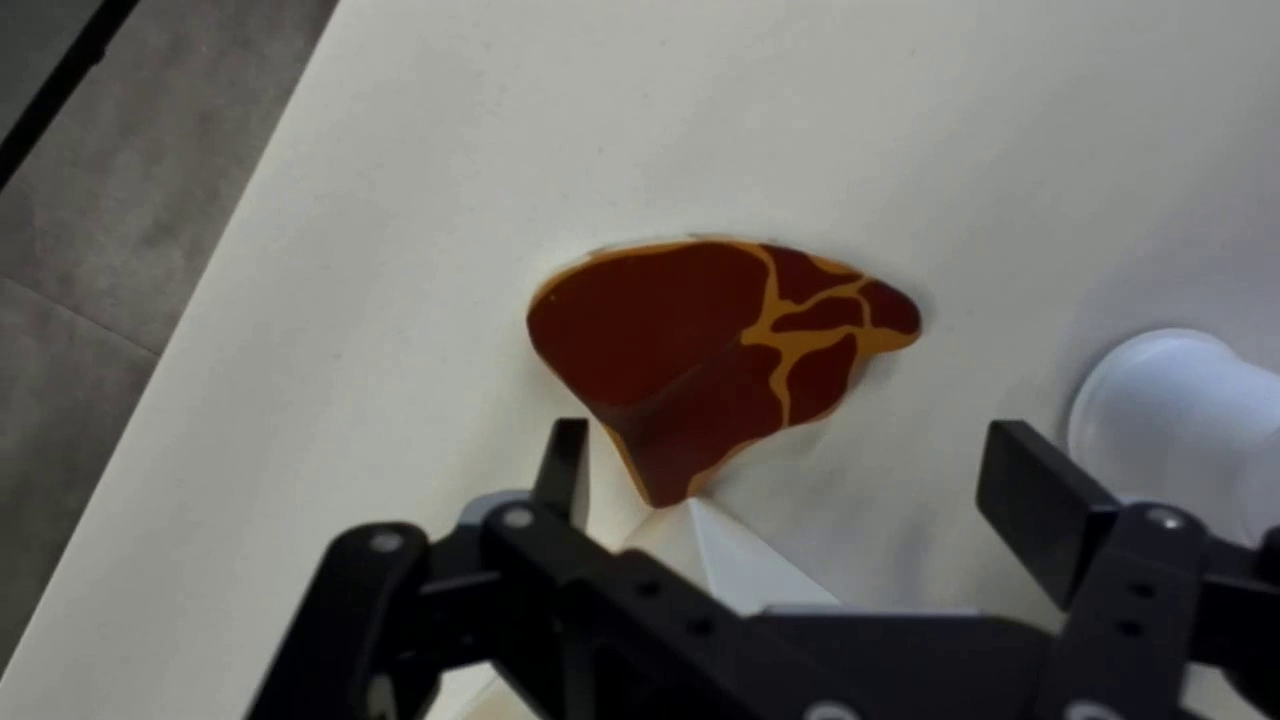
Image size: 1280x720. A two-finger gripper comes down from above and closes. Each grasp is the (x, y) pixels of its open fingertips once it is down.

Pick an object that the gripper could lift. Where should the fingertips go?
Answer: [[629, 180], [806, 456]]

